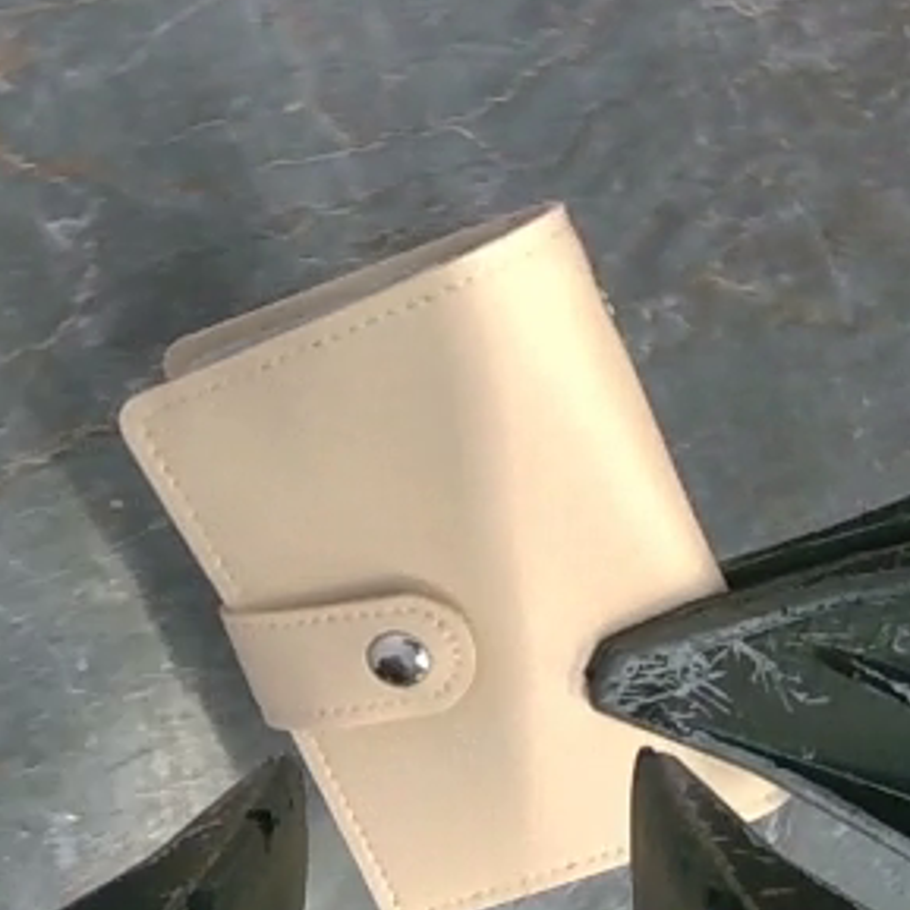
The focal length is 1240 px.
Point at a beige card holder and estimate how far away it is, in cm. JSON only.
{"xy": [410, 464], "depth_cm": 18.5}
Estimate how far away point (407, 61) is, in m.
0.243
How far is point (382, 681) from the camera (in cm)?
20.1
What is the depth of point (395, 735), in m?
0.208
